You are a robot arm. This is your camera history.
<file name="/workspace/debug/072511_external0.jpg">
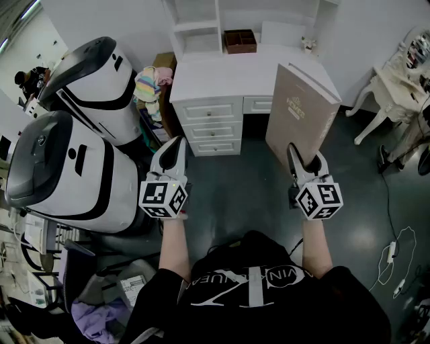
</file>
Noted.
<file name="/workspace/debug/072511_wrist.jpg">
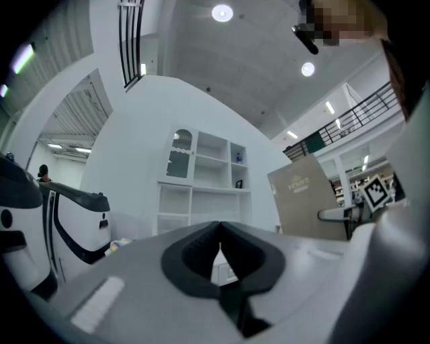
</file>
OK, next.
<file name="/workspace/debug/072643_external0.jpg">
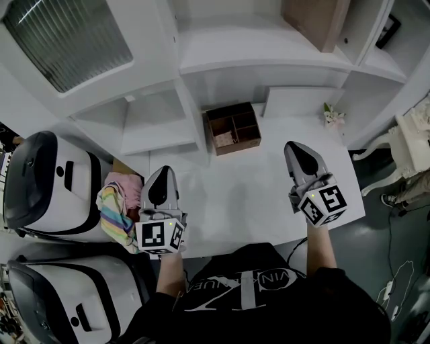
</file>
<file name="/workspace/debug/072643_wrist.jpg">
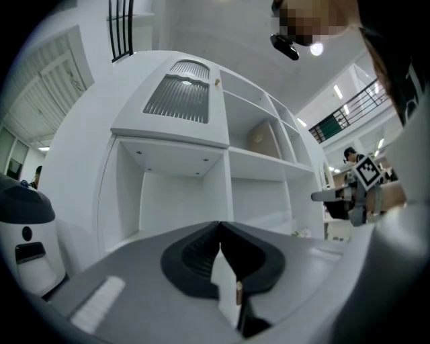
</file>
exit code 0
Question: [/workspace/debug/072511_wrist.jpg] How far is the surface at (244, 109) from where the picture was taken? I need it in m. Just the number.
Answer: 4.43

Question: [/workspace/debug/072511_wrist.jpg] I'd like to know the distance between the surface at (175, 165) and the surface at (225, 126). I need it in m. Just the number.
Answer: 1.31

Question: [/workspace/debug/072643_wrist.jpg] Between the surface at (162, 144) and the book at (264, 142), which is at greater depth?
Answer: book at (264, 142)

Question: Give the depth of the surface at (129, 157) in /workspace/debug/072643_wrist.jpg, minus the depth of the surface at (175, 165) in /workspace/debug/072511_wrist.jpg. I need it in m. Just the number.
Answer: -0.66

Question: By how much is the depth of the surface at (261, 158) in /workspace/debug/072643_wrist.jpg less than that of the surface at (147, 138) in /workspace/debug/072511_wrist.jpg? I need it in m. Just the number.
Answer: 0.85

